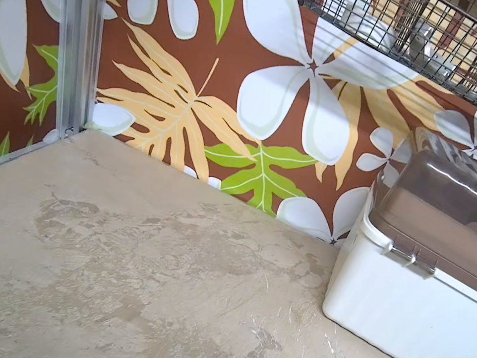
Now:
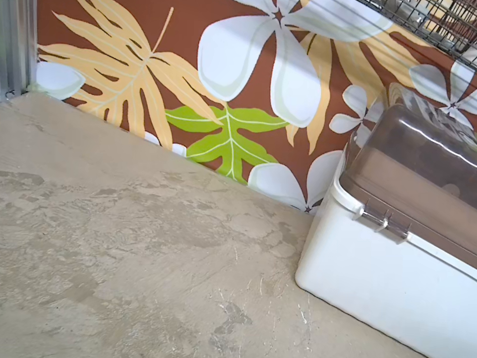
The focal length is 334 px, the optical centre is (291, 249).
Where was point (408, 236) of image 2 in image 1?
[435, 272]
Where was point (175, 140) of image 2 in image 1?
[211, 173]
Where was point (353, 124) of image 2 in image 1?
[380, 163]
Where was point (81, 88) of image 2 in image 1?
[131, 126]
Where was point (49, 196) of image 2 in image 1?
[103, 223]
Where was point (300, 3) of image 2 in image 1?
[333, 55]
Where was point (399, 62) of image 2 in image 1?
[425, 107]
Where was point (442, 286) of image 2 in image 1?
[468, 322]
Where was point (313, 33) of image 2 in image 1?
[344, 82]
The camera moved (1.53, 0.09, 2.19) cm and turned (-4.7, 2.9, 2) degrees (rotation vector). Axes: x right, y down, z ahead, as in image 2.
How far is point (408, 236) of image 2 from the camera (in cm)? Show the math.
Same point in image 1: (435, 272)
Lens distortion: small
With the camera's turn undone = (435, 272) rotated by (4.7, -2.9, -2) degrees = (415, 240)
Shift in x = 415 - 408 = 7 px, too small to triangulate
Depth ≈ 32.8 cm
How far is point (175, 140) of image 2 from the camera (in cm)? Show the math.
Same point in image 1: (211, 173)
Lens distortion: small, but non-square pixels can throw off triangulation
Depth ≈ 54.5 cm
